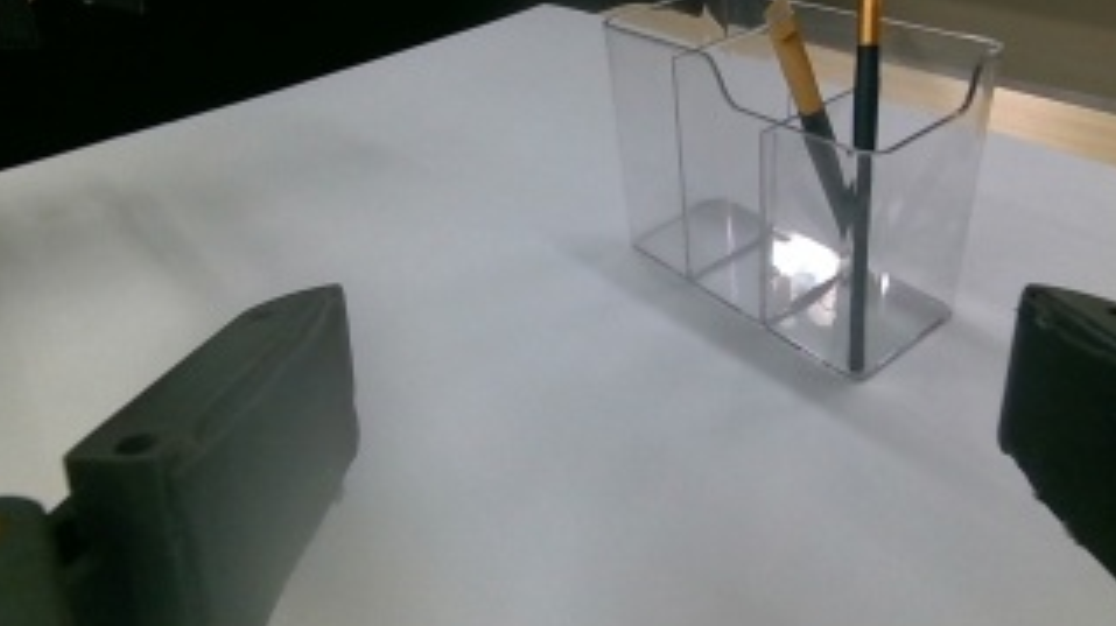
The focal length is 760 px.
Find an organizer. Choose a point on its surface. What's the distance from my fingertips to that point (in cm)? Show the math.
Where the fingertips would meet: at (670, 315), depth ≈ 11.2 cm
Organizer: at (830, 260), depth ≈ 23.7 cm
Ahead = object depth − fingertip depth = 23.7 − 11.2 = 12.5 cm
Right of the fingertips ≈ 6.0 cm
Down from the fingertips ≈ -1.0 cm
Total distance = √(ahead² + right² + down²) = √(12.5² + 6.0² + (-1.0)²) = 13.9 cm
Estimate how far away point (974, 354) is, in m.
0.260
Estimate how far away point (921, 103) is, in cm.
25.2
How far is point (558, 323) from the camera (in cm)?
30.1
